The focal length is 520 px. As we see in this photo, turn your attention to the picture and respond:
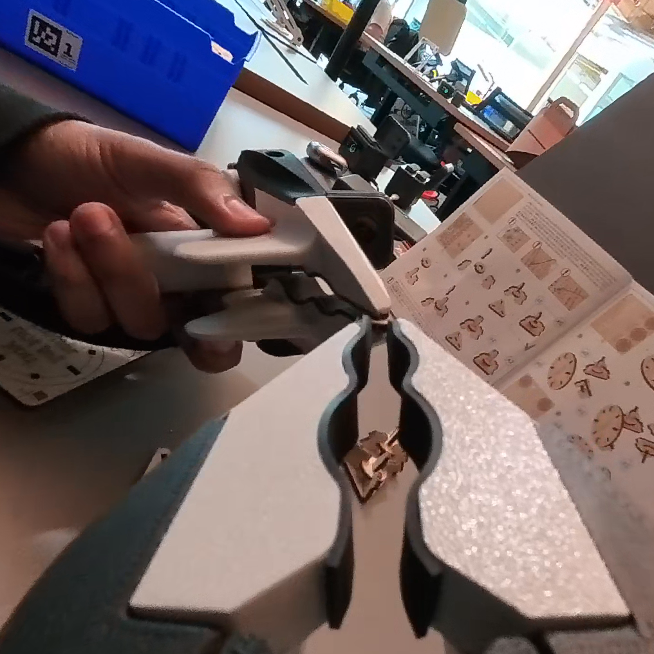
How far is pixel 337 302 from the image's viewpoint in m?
0.188

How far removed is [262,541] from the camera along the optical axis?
72mm

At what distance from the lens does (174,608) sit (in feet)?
0.209

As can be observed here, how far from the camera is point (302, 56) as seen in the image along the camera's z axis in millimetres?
1284

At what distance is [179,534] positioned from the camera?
74mm

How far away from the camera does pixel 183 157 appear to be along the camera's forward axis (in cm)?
21.8

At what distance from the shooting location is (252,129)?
2.354ft

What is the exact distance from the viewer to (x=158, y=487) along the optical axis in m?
0.083

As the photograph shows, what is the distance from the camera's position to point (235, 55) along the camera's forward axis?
2.231 ft
